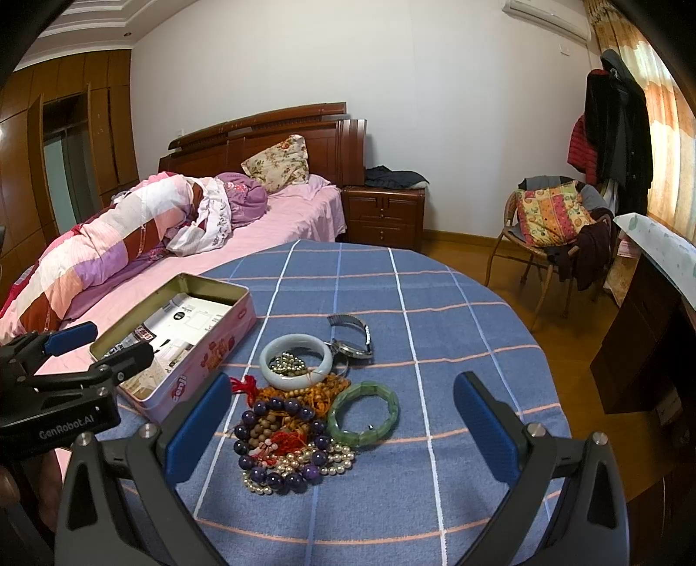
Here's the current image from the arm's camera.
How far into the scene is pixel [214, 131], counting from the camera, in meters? 1.787 m.
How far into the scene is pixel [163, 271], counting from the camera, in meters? 0.814 m.
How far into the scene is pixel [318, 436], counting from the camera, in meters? 0.192 m.
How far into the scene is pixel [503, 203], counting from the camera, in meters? 1.707 m.
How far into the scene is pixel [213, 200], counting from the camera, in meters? 1.052 m.
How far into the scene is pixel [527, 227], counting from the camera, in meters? 1.058 m.
